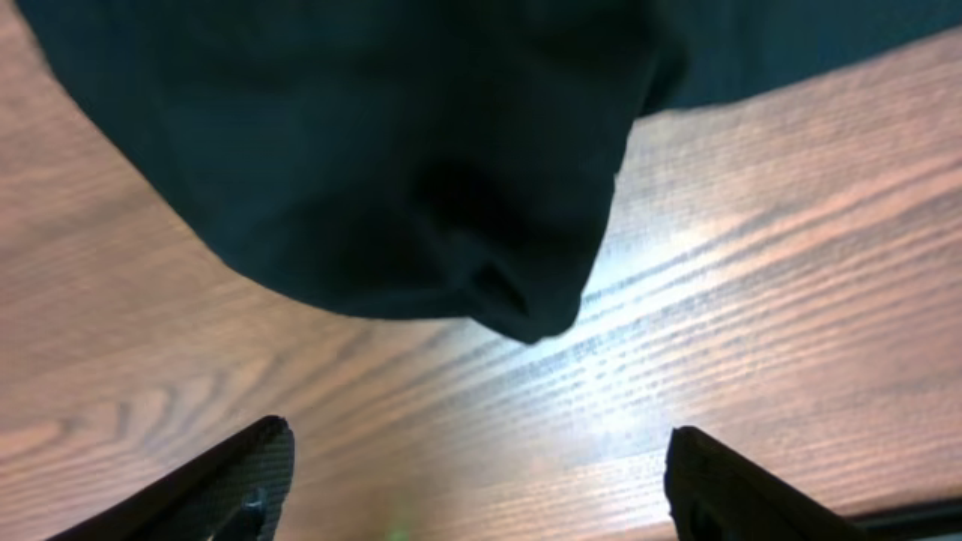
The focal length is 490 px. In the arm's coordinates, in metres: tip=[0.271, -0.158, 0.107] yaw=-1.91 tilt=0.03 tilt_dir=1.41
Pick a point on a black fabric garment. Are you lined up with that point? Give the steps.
Black fabric garment: at (376, 140)
Going straight down, the gripper lands at: (490, 243)
Error right in the image ~ -0.043 m
Error up in the image ~ 0.036 m
Image right, in the arm's axes = (cos(yaw), sin(yaw)) = (cos(-1.91), sin(-1.91)) = (-0.333, -0.943)
Image up, in the arm's axes = (-sin(yaw), cos(yaw)) = (0.943, -0.333)
Move = error right * image right + error up * image up = -0.043 * (-0.333, -0.943) + 0.036 * (0.943, -0.333) = (0.048, 0.029) m
New position = tip + move = (0.271, -0.158) + (0.048, 0.029) = (0.319, -0.129) m
Distance to move = sqrt(0.048**2 + 0.029**2) = 0.056 m
Lined up (within 0.02 m)? 0.056 >= 0.02, so no
